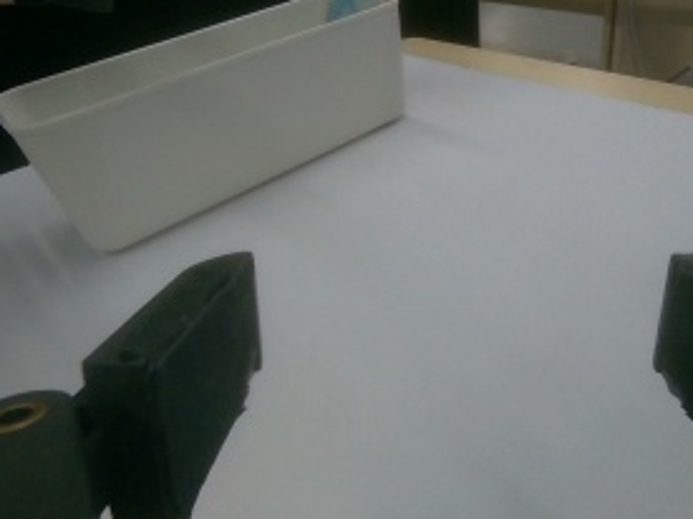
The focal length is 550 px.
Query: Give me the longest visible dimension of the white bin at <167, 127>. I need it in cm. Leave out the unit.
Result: 25.3
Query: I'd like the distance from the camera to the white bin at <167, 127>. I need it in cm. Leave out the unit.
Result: 33.5
